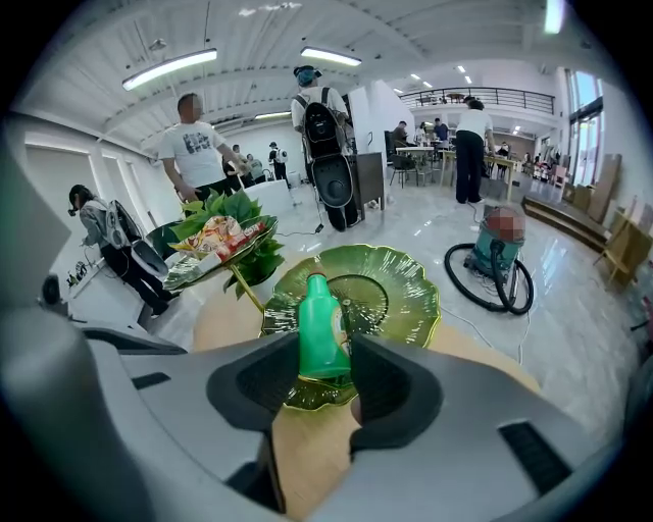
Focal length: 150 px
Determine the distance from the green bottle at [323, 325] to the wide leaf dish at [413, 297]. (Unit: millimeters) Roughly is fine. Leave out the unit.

114

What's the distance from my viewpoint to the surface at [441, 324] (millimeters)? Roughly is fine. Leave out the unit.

269

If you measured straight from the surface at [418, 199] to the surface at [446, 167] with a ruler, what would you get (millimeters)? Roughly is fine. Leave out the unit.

1240

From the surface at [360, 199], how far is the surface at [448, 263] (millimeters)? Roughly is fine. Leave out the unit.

1103

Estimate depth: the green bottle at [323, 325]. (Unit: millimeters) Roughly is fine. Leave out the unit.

109

